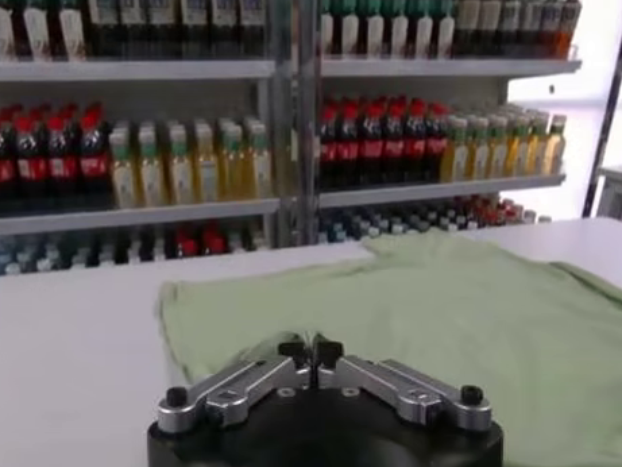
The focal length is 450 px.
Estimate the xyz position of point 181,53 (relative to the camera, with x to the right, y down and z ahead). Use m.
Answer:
(-0.332, -0.459, 1.121)

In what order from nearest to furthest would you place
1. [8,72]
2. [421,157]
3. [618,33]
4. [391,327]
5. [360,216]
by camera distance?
[391,327] < [8,72] < [421,157] < [360,216] < [618,33]

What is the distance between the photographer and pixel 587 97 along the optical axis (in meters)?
2.055

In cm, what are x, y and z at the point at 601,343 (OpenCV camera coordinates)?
(31.1, 11.8, 49.4)

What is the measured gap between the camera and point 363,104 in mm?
1370

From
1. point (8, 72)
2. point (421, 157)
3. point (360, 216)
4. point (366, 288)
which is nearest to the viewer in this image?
point (366, 288)

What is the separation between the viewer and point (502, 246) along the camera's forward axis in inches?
29.61

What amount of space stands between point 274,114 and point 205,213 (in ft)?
1.070

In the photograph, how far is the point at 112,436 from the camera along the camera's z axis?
1.152 feet

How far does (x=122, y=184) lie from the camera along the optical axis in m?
1.117

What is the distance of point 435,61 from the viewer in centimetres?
130.9

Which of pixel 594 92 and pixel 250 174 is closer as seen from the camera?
pixel 250 174

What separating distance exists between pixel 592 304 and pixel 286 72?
846mm

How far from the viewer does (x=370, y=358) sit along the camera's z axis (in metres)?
0.457

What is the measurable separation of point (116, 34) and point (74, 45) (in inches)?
3.97

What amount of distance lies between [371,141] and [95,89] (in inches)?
33.32

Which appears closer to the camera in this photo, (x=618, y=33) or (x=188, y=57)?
(x=188, y=57)

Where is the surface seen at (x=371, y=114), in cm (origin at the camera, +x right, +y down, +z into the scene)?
(17.3, -34.4, 130.6)

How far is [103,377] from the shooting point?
1.367 feet

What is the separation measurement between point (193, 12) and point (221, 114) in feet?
1.328

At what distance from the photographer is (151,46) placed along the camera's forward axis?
1094 millimetres

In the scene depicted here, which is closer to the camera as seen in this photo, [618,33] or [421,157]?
[421,157]

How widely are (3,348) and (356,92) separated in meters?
1.379
